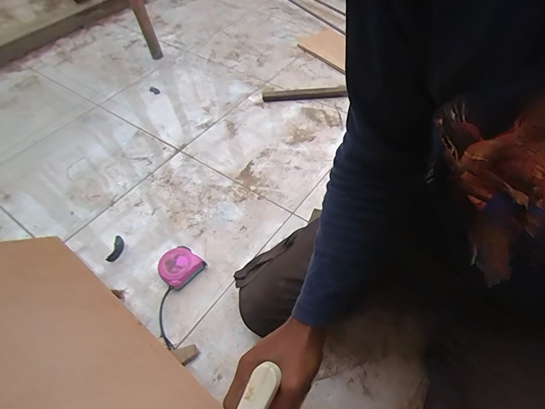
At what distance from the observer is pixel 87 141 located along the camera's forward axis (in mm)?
1026

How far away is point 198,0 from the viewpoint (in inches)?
63.52

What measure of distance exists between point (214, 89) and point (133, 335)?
825 mm

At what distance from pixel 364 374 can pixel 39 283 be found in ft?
1.953

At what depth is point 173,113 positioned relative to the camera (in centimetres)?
110.9

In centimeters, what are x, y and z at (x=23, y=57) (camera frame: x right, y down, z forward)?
(-97.8, -57.9, 141.6)

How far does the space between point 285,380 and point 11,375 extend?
389mm

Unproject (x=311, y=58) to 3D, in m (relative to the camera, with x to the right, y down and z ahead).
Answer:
(0.144, -0.532, 1.217)

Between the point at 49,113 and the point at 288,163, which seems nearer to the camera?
the point at 288,163

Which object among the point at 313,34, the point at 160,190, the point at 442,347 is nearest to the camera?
the point at 442,347

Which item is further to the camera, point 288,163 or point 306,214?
point 288,163

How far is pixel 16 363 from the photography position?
493 millimetres

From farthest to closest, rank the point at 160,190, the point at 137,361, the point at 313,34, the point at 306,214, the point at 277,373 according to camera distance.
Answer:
the point at 313,34 > the point at 160,190 > the point at 306,214 > the point at 137,361 > the point at 277,373

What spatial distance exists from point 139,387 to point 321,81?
38.81 inches

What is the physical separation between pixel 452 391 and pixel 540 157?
0.268m

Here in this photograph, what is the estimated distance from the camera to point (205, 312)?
682 mm

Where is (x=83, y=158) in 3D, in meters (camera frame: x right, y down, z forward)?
(-0.521, -0.129, 0.983)

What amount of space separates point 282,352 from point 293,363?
0.049ft

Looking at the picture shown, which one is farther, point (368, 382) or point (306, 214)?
point (306, 214)

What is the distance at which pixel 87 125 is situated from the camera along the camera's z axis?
107.2 cm

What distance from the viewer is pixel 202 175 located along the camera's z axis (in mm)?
911

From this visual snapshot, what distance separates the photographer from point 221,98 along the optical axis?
1.116 m

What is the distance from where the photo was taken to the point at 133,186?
2.977 feet
